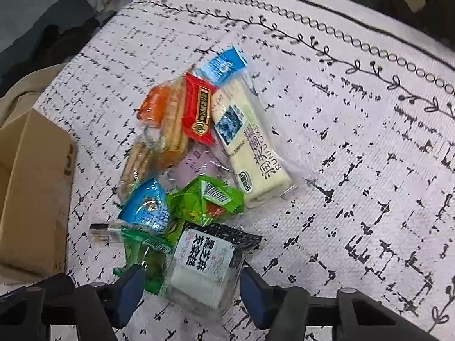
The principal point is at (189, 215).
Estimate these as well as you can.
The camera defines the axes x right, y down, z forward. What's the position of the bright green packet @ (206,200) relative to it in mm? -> (11, 0, 207)
